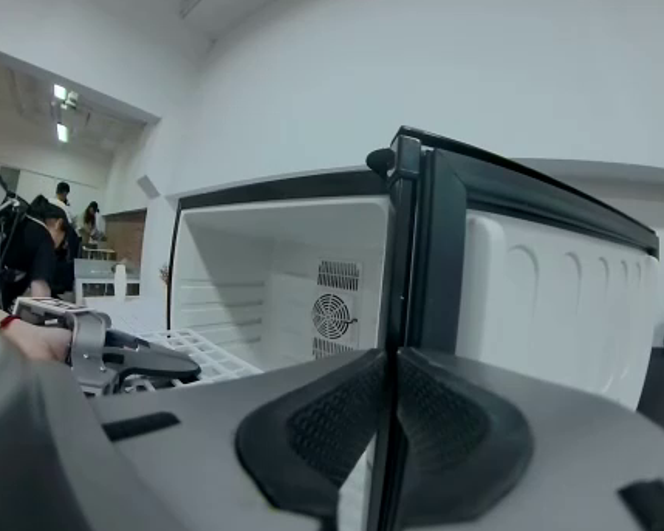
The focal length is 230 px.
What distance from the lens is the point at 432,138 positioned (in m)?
0.102

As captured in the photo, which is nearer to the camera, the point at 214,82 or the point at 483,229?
the point at 483,229

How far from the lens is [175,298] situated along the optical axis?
380 mm

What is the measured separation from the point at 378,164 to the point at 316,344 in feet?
1.285

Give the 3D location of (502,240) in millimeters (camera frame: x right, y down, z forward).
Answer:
(83, -11, 95)

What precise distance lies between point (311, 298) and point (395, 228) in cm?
37.5

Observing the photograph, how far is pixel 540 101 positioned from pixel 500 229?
804mm

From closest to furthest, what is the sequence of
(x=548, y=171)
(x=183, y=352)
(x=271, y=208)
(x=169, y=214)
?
(x=271, y=208) → (x=183, y=352) → (x=548, y=171) → (x=169, y=214)

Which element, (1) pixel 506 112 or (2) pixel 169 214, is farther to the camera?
(2) pixel 169 214

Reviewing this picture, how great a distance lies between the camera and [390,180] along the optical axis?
119 mm

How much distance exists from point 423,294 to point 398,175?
5.8 centimetres

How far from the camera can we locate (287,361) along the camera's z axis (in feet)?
1.672

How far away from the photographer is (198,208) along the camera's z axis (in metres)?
0.332

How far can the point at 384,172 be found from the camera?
5.90 inches

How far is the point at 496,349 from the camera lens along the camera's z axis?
100mm

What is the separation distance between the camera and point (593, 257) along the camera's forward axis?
121mm

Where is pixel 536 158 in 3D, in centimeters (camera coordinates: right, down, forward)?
(57.2, -30.0, 46.3)

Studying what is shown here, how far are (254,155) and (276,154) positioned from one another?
0.169 metres

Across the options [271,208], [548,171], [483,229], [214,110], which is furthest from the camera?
[214,110]

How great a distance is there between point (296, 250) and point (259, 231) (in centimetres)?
12.7

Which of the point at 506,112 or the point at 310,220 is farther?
the point at 506,112

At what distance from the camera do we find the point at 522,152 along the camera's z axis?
0.485 m

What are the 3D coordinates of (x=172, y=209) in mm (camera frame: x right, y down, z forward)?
(-1466, -464, 1981)
